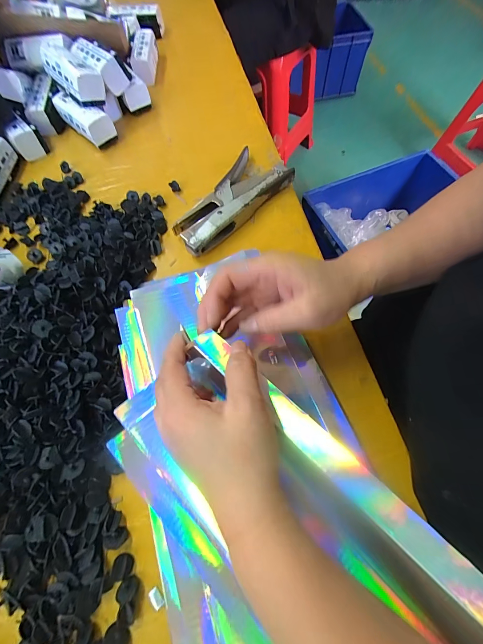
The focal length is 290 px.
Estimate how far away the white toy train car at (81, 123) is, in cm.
45.3
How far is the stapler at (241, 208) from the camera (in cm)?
38.1
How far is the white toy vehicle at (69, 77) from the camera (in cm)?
43.5
